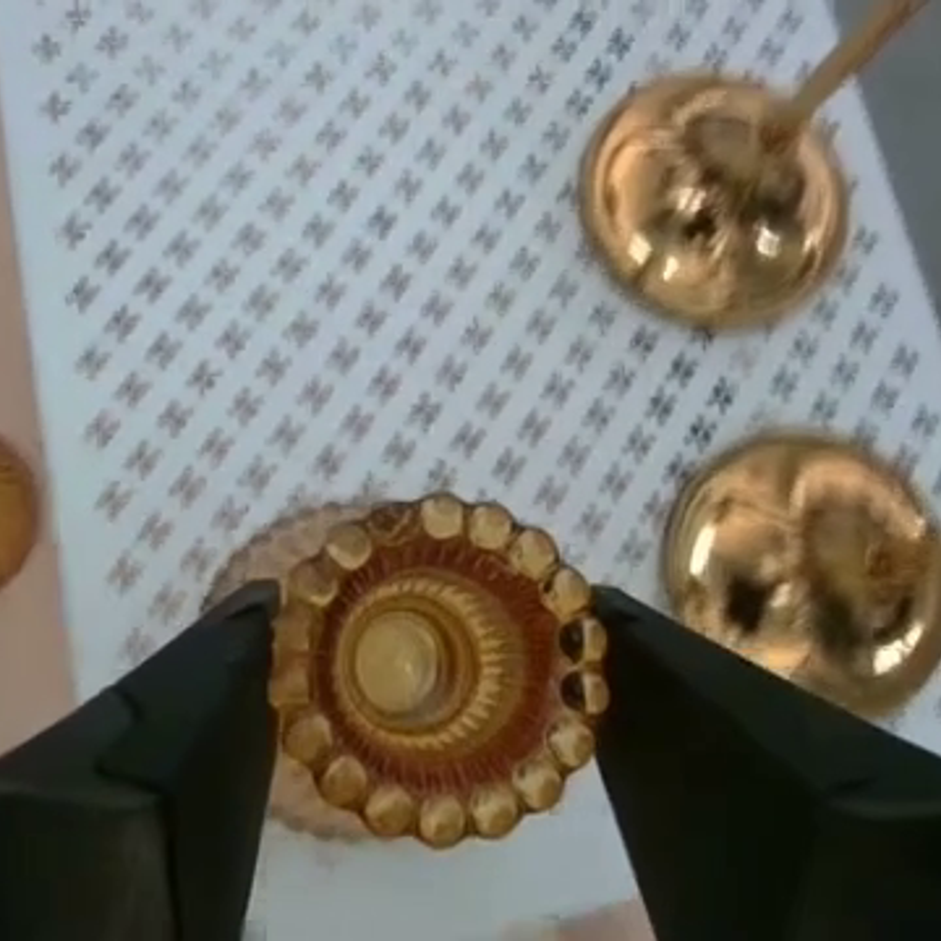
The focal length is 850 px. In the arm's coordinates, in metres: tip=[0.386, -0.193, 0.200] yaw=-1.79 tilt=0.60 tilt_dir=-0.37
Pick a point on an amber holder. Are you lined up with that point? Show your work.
Amber holder: pixel (429, 665)
Where the gripper would land if it went straight down: (432, 618)
Offset right in the image: about -0.002 m
Offset up in the image: about -0.007 m
Image right, in the arm's axes = (cos(yaw), sin(yaw)) = (cos(-1.79), sin(-1.79)) = (-0.217, -0.976)
Image up, in the arm's axes = (-sin(yaw), cos(yaw)) = (0.976, -0.217)
Move = offset right * image right + offset up * image up = -0.002 * (-0.217, -0.976) + (-0.007) * (0.976, -0.217) = (-0.006, 0.003) m
Target = tip + move = (0.386, -0.193) + (-0.006, 0.003) = (0.380, -0.190) m
Distance to move = sqrt((-0.006)^2 + 0.003^2) = 0.007 m
Lined up (within 0.02 m)? 0.007 < 0.02, so yes
